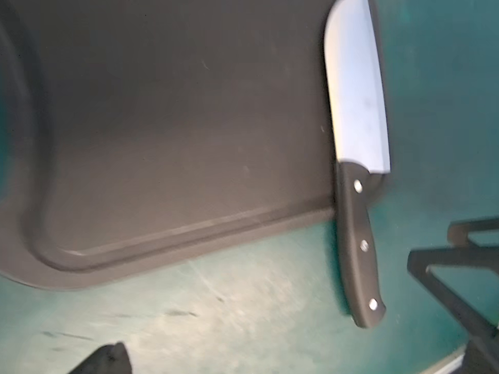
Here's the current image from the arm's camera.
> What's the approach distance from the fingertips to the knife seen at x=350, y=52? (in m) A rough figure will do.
0.23
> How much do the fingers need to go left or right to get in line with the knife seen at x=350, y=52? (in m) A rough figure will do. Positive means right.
0.04
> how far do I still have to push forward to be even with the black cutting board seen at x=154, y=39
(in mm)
169
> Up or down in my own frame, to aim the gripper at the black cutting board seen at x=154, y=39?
up
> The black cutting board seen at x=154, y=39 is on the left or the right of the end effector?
left
